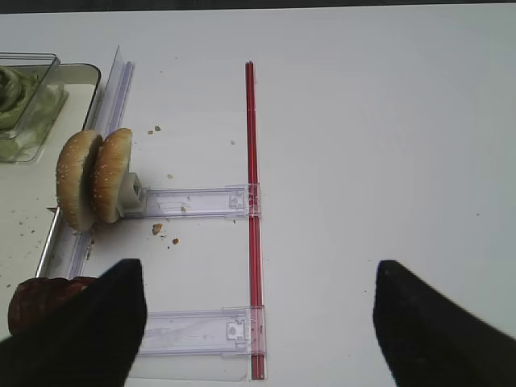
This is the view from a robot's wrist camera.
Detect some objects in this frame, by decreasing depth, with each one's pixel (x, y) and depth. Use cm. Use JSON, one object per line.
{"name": "clear plastic container", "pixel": [32, 96], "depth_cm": 45.7}
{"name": "sesame burger bun", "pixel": [112, 164], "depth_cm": 33.3}
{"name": "sesame burger bun", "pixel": [75, 165], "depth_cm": 32.1}
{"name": "dark brown glossy object", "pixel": [34, 298], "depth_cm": 28.5}

